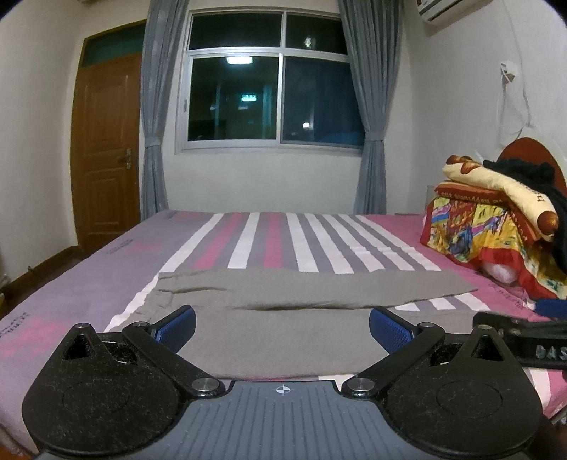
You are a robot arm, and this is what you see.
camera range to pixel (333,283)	0.70 metres
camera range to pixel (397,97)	2.10 metres
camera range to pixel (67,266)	1.85 metres
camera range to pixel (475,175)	0.82 metres
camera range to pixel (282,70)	2.03 metres
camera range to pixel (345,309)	0.57 metres
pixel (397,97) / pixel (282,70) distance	1.12 metres
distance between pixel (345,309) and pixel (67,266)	2.51 metres
